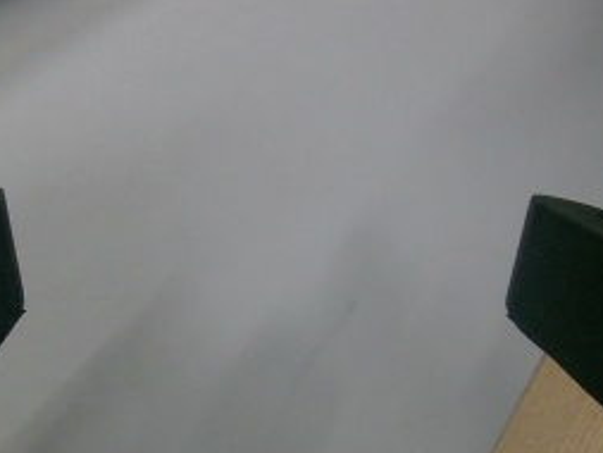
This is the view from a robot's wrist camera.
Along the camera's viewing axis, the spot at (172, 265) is 13.7 centimeters out.
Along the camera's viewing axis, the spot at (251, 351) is 12.8 centimeters out.
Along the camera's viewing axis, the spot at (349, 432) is 12.3 centimeters out.
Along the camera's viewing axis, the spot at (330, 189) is 16.0 centimeters out.
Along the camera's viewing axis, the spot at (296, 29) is 19.7 centimeters out.
